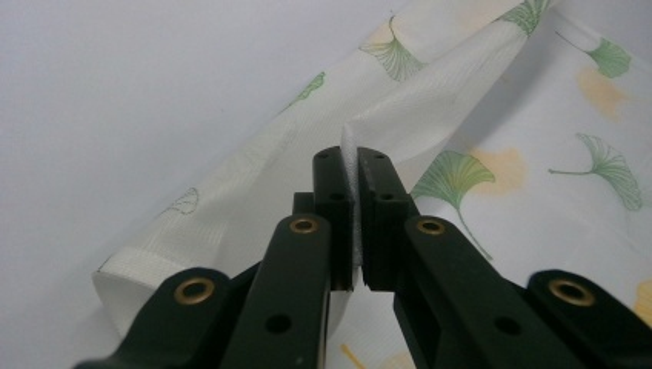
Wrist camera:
How far is the surface at (40, 240) to the surface at (628, 76), in metres?
=> 0.390
Compare the depth of the surface at (143, 132) and the surface at (222, 59). Which is farther?
=> surface at (222, 59)
Is the surface at (99, 169) more distant from the camera than 0.2 m? Answer yes or no.
=> No.
Estimate the camera's range to the surface at (40, 240). Answer in metres.
=> 0.135
Which is the more distant of the surface at (142, 80) and the surface at (631, 29)?
=> surface at (631, 29)
Checking: how far is the surface at (628, 76) from my camera right now, in metres?
=> 0.260
Tell me how far it is between the surface at (143, 132) and the surface at (99, 169). Answer in metres.
=> 0.027
